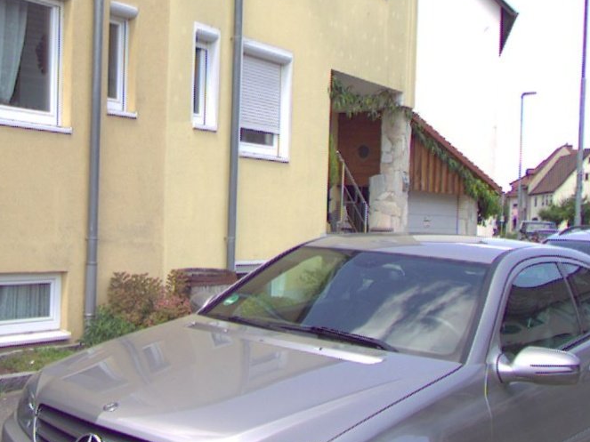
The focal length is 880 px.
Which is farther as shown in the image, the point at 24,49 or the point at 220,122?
the point at 220,122

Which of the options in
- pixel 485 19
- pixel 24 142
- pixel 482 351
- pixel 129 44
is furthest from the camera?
pixel 485 19

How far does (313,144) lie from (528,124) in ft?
128

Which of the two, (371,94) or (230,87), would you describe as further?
(371,94)

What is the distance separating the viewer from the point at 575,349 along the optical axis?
4.53 meters

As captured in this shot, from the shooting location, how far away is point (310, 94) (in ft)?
41.2

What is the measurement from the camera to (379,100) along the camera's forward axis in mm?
15100

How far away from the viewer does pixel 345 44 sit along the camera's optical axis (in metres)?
13.5

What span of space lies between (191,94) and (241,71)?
1029 millimetres

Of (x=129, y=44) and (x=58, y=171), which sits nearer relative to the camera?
(x=58, y=171)

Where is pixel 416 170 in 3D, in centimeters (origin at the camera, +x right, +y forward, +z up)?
(205, 1676, 87)

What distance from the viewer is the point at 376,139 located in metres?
16.2

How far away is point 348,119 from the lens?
54.0 feet

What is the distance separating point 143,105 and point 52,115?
128cm

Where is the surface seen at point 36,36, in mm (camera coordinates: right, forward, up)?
(-2701, 9010, 1893)

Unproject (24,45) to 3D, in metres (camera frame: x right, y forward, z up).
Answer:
(-2.85, 9.06, 1.81)

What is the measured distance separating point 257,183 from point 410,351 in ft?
18.9

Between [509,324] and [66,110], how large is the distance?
5457 mm

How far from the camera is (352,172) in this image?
1645cm

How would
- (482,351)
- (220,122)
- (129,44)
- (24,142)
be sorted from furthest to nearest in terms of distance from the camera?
(220,122) → (129,44) → (24,142) → (482,351)

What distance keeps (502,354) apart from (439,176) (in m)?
13.0

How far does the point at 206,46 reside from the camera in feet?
34.8

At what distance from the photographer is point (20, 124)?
7808 millimetres
